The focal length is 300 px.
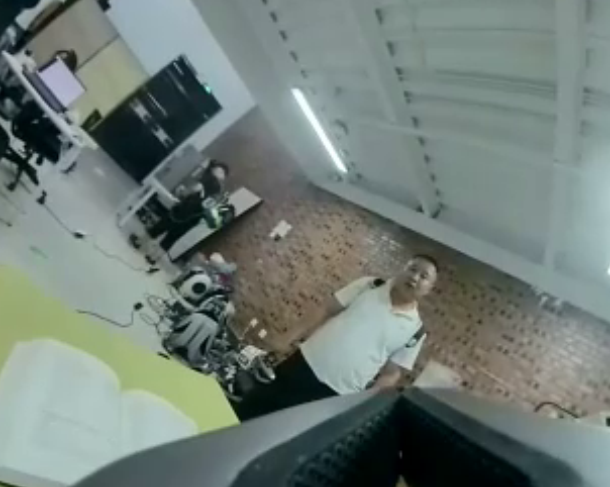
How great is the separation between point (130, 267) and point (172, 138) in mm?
5704

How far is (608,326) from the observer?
1.64 metres

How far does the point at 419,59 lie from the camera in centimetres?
196.0

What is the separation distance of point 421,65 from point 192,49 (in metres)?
6.75

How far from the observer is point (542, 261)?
7.481ft

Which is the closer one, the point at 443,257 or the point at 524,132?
the point at 524,132

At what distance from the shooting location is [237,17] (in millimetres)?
3103

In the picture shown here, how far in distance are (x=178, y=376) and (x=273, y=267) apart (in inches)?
135.40

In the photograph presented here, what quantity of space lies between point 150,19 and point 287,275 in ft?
21.20

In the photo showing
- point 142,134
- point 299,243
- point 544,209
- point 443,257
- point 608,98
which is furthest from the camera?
point 142,134

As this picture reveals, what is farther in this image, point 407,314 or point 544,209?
point 544,209

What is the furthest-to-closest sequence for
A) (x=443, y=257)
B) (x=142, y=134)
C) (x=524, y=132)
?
(x=142, y=134)
(x=443, y=257)
(x=524, y=132)

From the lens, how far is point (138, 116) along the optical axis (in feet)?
23.55

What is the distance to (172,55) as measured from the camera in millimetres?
6542

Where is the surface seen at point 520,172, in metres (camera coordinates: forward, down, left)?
(1.980, -0.574, -1.669)

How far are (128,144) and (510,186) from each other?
8236mm

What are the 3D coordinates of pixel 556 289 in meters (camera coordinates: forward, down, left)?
(2.070, 0.438, -2.157)

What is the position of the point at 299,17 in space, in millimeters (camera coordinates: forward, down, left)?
(2617, -2175, 162)

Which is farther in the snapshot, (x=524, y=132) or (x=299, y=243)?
(x=299, y=243)

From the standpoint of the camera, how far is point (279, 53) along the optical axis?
3225 millimetres

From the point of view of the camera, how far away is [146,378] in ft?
2.00

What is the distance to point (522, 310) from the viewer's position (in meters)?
2.17

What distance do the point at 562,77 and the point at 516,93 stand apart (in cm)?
48.9
